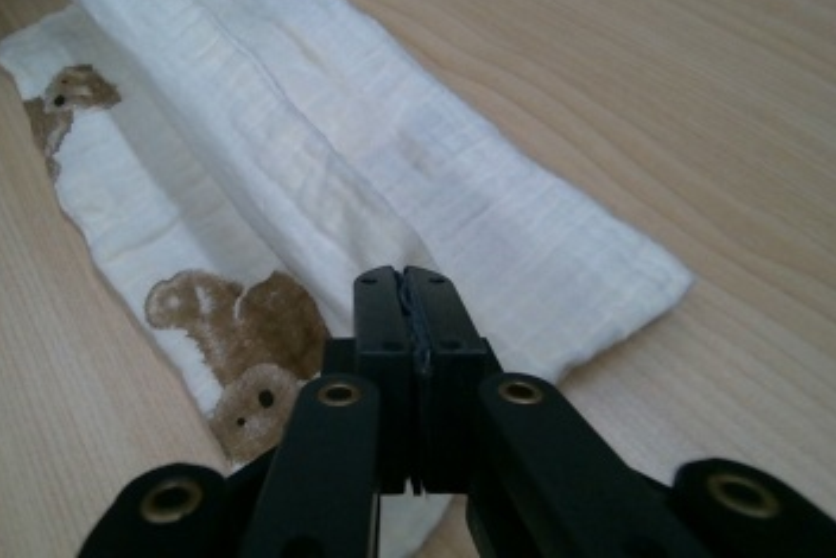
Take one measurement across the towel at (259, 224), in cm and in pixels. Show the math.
True size ≈ 14.1 cm
Edges: (134, 312), (449, 92)
Apparent size = √((449 − 134)² + (312 − 92)²) = 384 px
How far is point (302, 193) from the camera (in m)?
0.15
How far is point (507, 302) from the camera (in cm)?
16.0
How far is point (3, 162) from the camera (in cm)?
20.7
